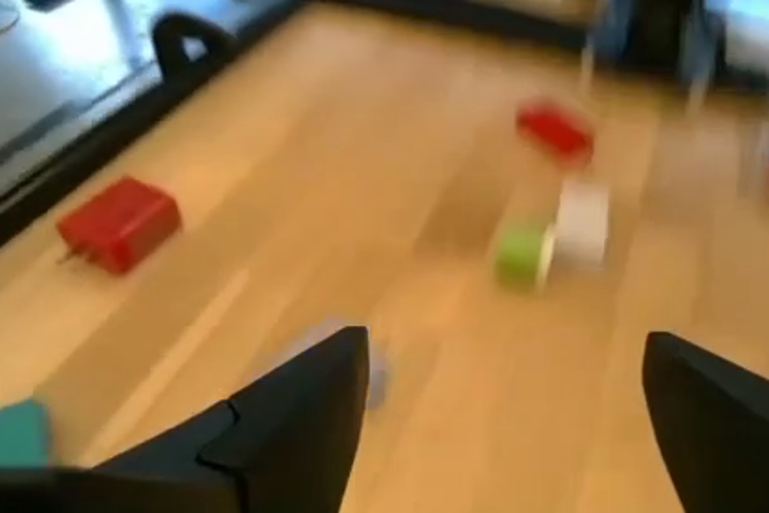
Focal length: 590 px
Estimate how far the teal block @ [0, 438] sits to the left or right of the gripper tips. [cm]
left: 22.1
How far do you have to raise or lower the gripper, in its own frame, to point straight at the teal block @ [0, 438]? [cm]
down: 12.1
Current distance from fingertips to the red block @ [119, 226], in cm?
33.1
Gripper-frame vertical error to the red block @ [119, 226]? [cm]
down: 5.4
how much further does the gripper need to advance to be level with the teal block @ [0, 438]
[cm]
13.2
